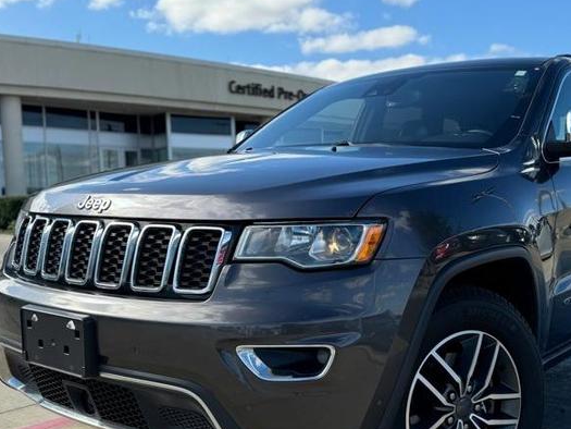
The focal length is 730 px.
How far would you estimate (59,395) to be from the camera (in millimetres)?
2854

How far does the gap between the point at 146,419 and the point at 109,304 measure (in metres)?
0.42

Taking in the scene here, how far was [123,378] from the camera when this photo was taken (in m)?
2.46

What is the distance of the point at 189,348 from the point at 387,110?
207 cm

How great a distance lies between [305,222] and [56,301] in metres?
1.04

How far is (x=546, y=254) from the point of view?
10.3 ft

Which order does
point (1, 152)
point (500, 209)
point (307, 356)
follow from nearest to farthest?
point (307, 356) < point (500, 209) < point (1, 152)

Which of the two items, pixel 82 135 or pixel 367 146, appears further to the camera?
pixel 82 135

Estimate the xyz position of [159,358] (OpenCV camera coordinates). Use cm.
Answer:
(-41, 47, 238)

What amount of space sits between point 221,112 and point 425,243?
30041mm

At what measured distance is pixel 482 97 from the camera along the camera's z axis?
11.9 feet

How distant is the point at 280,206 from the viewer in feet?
7.82

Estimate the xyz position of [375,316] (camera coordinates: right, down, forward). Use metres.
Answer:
(0.29, 0.32, 2.29)

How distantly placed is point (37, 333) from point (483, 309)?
1.68 m

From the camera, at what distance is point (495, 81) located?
12.2 ft

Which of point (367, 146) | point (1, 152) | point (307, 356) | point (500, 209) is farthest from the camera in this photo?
point (1, 152)

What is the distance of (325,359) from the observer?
2258mm

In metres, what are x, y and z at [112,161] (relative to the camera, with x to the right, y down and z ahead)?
(-7.12, -2.15, 30.70)

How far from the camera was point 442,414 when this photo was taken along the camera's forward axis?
2617 mm

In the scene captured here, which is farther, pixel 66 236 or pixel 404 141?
pixel 404 141

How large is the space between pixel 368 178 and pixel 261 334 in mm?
707

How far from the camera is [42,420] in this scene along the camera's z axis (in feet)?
13.3
